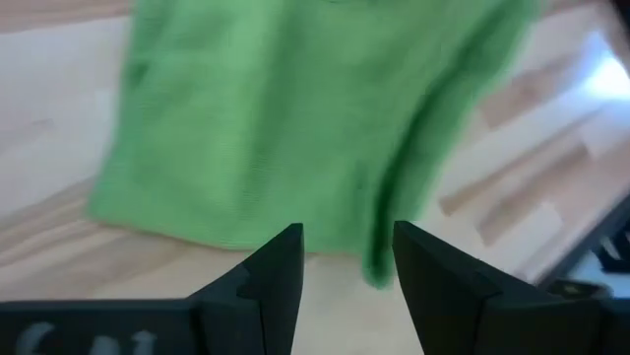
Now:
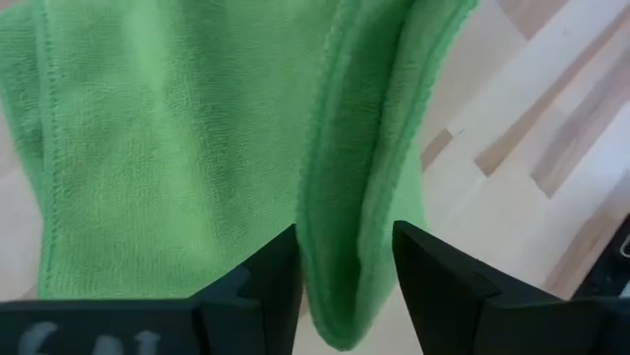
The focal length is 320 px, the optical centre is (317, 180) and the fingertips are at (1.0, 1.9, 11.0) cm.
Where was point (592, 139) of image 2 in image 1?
[521, 216]
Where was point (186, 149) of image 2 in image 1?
[240, 121]
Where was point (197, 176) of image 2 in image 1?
[241, 141]
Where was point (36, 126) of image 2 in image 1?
[144, 62]
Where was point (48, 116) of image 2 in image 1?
[156, 59]
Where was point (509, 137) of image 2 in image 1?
[465, 193]
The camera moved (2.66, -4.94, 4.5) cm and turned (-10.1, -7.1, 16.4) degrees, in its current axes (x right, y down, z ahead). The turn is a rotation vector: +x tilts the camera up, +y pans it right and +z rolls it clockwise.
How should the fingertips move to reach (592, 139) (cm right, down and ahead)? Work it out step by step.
Same point in image 1: (521, 216)
Lens distortion: small
Without the rotation = (521, 216) rotated by (10.1, 7.1, -16.4) degrees = (578, 89)
Parallax in y = 89 - 139 = -50 px
Pixels from centre = 89 - 180 = -91 px
Depth = (focal length * move down - pixels from centre * move ahead) / parallax = (320 * (-4.94) - (-91) * 4.5) / (-50) = (-1580.8 - (-409.5)) / (-50) = -1171.3 / (-50) = 23.4 cm
Right of the camera: about 20.4 cm
Down from the camera: about -3.1 cm
Offset = (right, down, depth) - fingertips = (20.4, -3.1, 23.4) - (1.0, 1.9, 11.0) = (19.4, -5.0, 12.4) cm
If I closed now, would that point be between the fingertips? no
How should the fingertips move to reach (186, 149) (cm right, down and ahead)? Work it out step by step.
Same point in image 1: (240, 121)
Lens distortion: small
Without the rotation = (240, 121) rotated by (10.1, 7.1, -16.4) degrees = (256, 83)
Parallax in x = 256 - 186 = 70 px
Pixels from centre = 256 - 317 = -61 px
Depth = (focal length * move right - pixels from centre * move ahead) / parallax = (320 * 2.66 - (-61) * 4.5) / 70 = (851.2 - (-274.5)) / 70 = 1125.7 / 70 = 16.1 cm
Right of the camera = (x - centre x) * depth / focal length = (186 - 317) * 16.1 / 320 = -6.6 cm
Down from the camera = (y - centre y) * depth / focal length = (149 - 180) * 16.1 / 320 = -1.6 cm
Offset = (right, down, depth) - fingertips = (-6.6, -1.6, 16.1) - (1.0, 1.9, 11.0) = (-7.6, -3.5, 5.1) cm
If I closed now, would that point be between the fingertips? no
